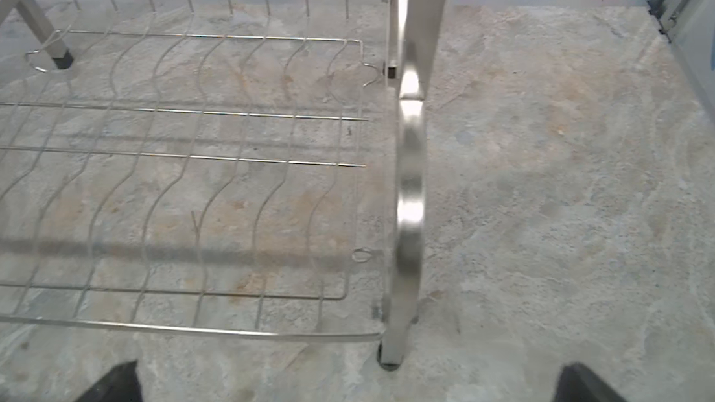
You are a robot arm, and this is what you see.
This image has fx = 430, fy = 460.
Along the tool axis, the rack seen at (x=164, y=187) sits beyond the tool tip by 22.6 cm.
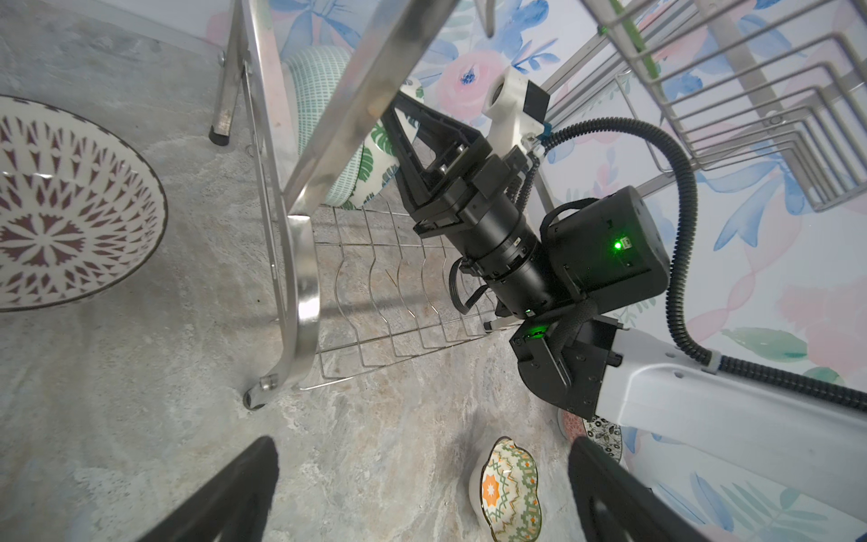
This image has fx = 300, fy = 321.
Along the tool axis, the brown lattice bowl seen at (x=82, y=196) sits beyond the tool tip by 14.2 cm.
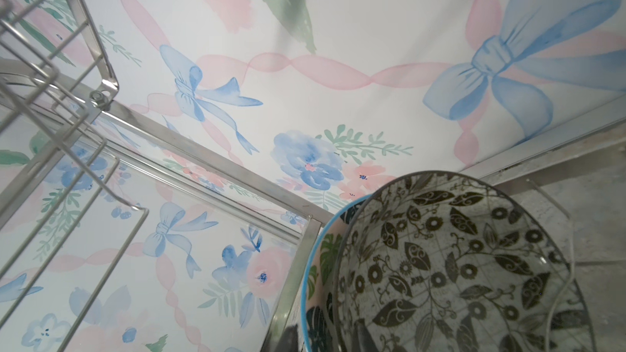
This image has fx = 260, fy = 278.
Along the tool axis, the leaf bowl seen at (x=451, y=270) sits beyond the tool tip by 5.9 cm.
